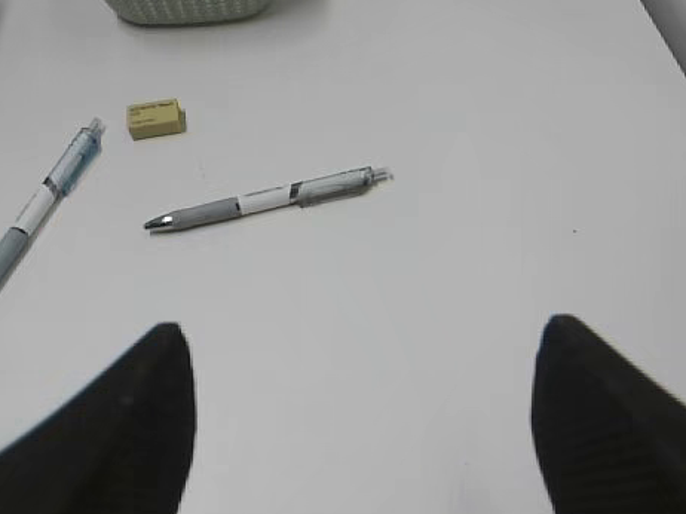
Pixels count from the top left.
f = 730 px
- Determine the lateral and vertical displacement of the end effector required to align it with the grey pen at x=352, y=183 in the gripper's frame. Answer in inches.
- 0.1 in to the left / 3.3 in down.
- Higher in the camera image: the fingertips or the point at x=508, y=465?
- The fingertips.
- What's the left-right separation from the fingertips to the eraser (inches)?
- 4.9 in to the left.
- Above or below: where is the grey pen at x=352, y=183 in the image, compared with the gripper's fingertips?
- Above.
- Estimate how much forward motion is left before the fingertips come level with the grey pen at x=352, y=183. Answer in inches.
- 11.9 in.
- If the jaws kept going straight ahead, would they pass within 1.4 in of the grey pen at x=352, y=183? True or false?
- False.
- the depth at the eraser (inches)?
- 18.1 in.
